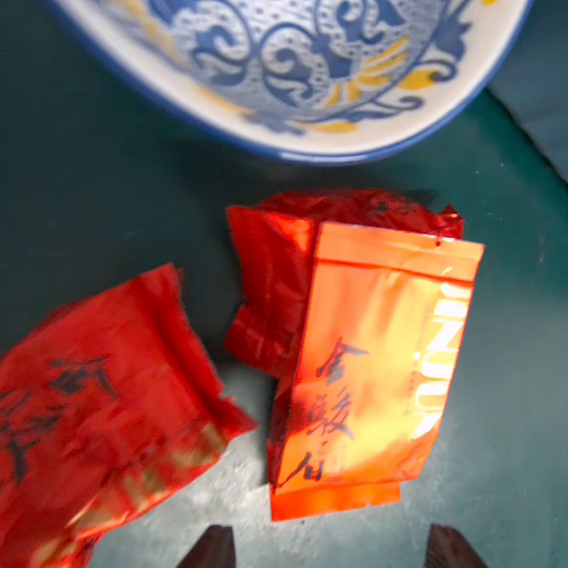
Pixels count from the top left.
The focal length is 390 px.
[request] Length of the orange sachet at column 359, row 404 (longest side)?
[A] 4.7 centimeters [B] 9.4 centimeters
[reply] B
[request] Which one is closer up, the red tea bag at column 92, row 423 or the orange sachet at column 359, row 404?
[A] the red tea bag [B] the orange sachet
[reply] A
